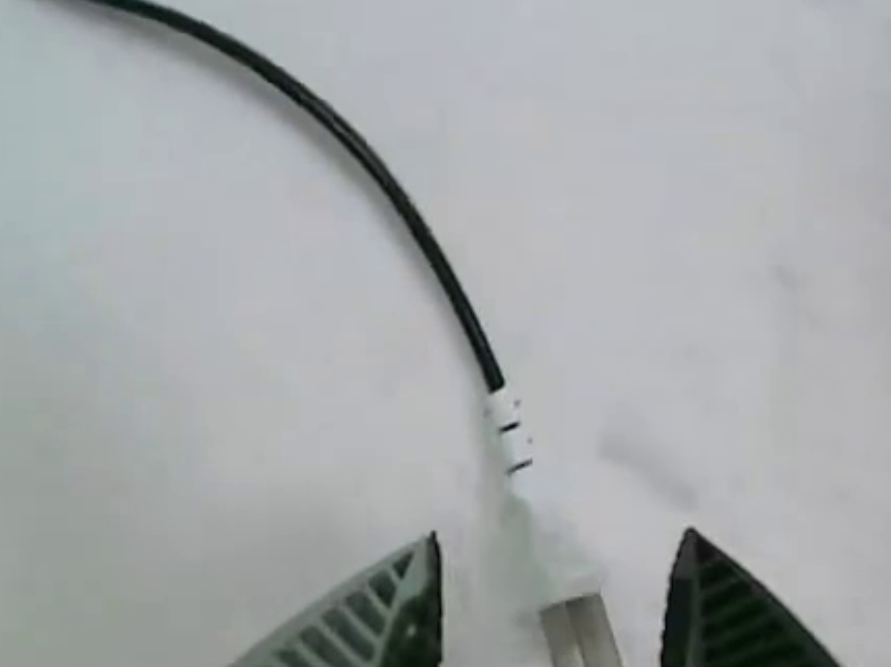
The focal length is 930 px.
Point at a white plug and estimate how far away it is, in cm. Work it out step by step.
Location: (556, 572)
Endpoints: (507, 562), (572, 535)
Size in the image = √((572 − 507)² + (562 − 535)²) = 70 px
Physical size ≈ 1.3 cm
Distance = focal length × physical size ÷ size in the image = 930 × 1.3 ÷ 70 = 17.3 cm
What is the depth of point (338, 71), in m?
0.175
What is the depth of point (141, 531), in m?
0.189
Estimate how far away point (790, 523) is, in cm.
16.3
